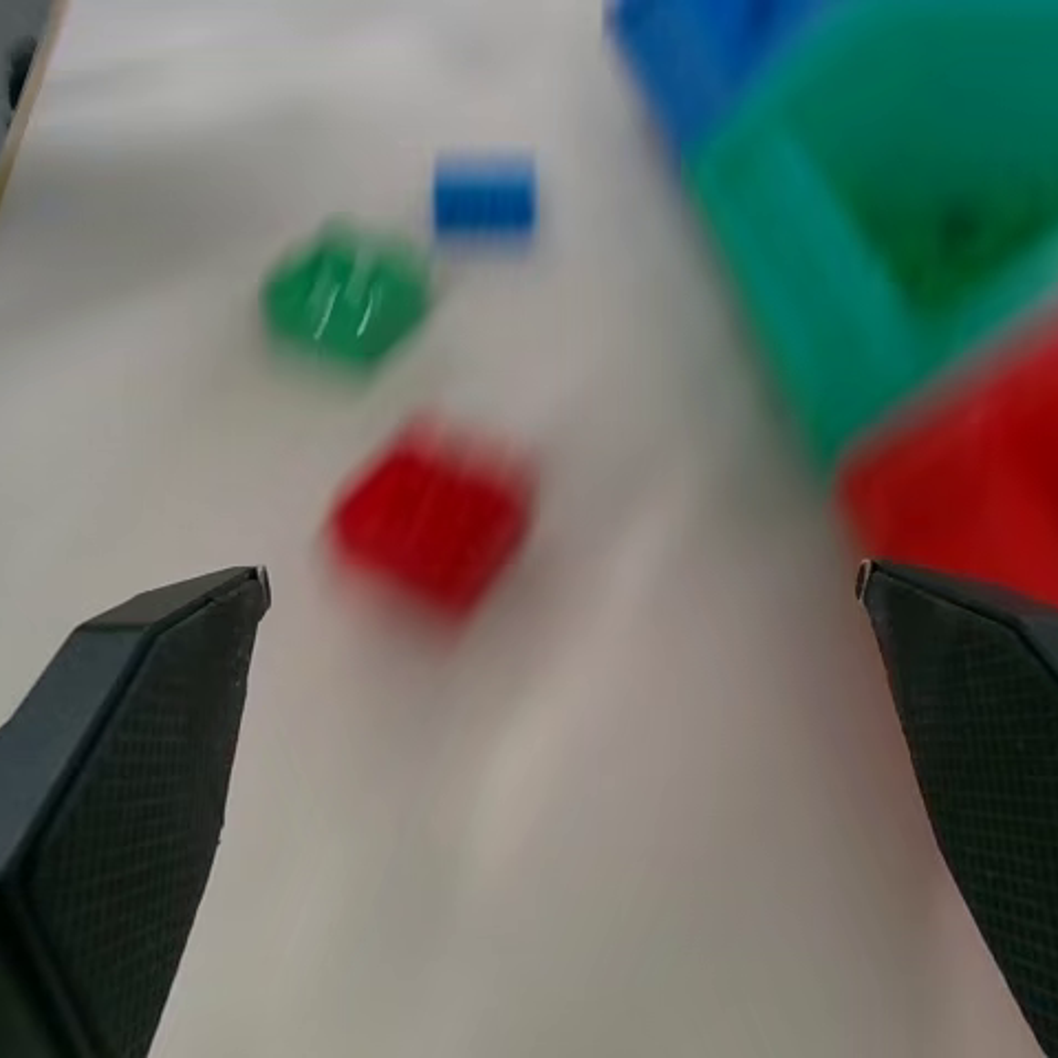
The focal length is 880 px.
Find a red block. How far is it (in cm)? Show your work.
Location: (435, 519)
Edges: (365, 472), (514, 554)
Size in the image = sqrt((514 - 365)^2 + (554 - 472)^2) = 170 px
True size: about 3.4 cm
Depth = focal length * true size / size in the image = 880 * 3.4 / 170 = 17.6 cm
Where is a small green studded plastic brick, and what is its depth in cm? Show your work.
Location: (347, 298)
Edges: (272, 272), (424, 317)
Size in the image = sqrt((424 - 272)^2 + (317 - 272)^2) = 159 px
True size: about 4.0 cm
Depth = focal length * true size / size in the image = 880 * 4.0 / 159 = 22.1 cm
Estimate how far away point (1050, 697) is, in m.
0.068
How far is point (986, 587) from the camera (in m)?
0.087
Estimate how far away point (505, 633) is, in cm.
17.8
